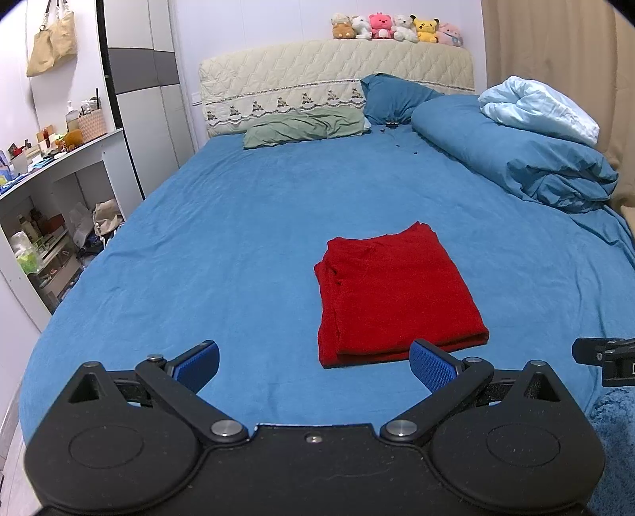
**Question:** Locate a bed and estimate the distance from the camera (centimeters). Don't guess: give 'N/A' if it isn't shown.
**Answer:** x=246, y=222, 68.0 centimetres

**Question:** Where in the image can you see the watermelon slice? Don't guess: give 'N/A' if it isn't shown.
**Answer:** N/A

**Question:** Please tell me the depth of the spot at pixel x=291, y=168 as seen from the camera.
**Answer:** 97.9 centimetres

